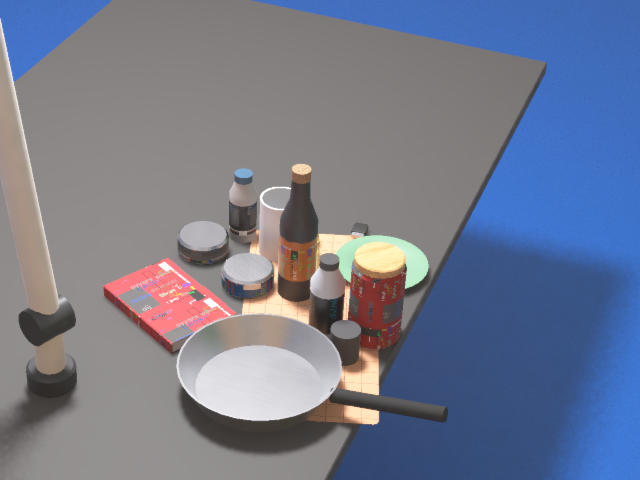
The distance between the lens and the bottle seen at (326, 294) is 2.09 m.
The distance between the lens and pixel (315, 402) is 2.02 m.
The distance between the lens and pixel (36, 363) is 2.00 m.
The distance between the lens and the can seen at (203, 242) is 2.28 m.
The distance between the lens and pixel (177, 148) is 2.59 m.
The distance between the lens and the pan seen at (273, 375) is 2.07 m.
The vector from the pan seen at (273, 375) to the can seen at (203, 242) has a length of 0.32 m.
